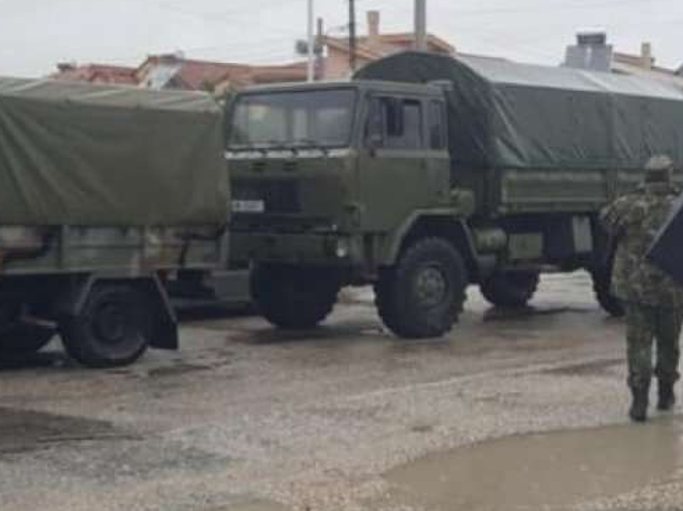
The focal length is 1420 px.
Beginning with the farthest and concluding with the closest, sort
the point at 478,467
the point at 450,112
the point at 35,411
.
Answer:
the point at 450,112 > the point at 35,411 > the point at 478,467

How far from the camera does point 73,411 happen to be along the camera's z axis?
33.1 ft

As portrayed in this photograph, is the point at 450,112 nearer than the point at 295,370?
No

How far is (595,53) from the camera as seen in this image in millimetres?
31247

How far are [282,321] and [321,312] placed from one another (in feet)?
1.44

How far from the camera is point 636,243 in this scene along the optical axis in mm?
9366

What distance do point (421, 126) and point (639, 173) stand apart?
394 centimetres

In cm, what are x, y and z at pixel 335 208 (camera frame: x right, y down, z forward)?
(-5, -45, 1358)

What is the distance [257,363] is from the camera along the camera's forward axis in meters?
12.6

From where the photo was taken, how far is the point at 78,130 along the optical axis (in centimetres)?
1195

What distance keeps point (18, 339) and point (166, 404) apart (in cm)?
296

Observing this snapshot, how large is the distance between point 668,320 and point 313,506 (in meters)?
3.37

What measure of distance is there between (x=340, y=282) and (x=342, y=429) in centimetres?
555

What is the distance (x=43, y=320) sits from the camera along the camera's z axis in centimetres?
1224

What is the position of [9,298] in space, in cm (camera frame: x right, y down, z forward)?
(-271, 34, 1187)

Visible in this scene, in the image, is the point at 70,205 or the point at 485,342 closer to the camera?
the point at 70,205

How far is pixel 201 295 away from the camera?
1405 centimetres

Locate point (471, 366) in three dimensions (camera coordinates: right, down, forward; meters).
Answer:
(1.12, 0.96, 12.24)

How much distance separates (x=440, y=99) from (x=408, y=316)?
90.3 inches

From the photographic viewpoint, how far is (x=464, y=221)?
1490cm

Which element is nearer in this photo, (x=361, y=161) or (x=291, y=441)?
(x=291, y=441)

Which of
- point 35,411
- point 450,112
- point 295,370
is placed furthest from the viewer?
point 450,112

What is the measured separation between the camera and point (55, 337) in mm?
13759
